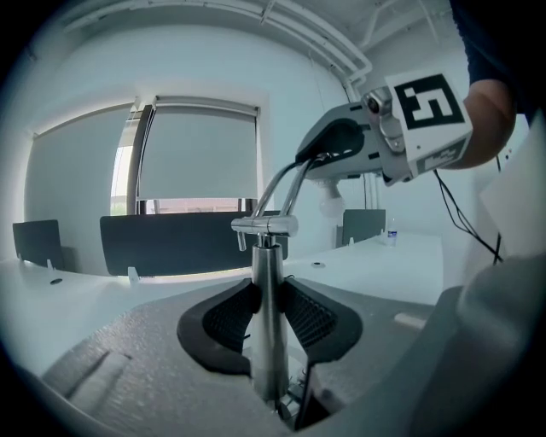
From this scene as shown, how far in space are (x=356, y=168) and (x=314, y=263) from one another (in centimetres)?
55.8

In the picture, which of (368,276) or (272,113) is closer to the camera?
(368,276)

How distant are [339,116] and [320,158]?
58 mm

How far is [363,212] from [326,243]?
1.302 ft

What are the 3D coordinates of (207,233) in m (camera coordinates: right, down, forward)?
(-0.246, 0.064, 0.459)

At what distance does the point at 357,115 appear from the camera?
0.356 feet

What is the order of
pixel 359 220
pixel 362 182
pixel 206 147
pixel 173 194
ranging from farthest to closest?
pixel 362 182, pixel 359 220, pixel 206 147, pixel 173 194

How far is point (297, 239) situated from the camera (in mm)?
759

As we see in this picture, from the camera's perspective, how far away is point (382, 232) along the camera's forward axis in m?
1.054

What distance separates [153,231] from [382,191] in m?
1.843

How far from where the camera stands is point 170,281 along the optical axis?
15.33 inches

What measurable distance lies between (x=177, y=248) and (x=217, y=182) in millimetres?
445

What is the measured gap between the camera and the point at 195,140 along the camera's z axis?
25.30 inches

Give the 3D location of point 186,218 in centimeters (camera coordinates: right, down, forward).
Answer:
(-31.8, 0.8, 42.5)

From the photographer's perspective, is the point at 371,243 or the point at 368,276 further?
the point at 371,243

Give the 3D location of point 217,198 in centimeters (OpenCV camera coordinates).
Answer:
(-32.6, -10.9, 72.3)

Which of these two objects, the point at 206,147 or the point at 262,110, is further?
the point at 262,110

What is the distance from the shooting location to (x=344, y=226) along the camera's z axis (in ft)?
2.545

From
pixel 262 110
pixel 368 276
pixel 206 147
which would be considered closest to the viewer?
pixel 368 276

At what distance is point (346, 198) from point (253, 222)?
1.108 metres

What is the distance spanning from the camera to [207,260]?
18.07 inches

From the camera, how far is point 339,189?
0.945 metres

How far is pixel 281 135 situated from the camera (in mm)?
718
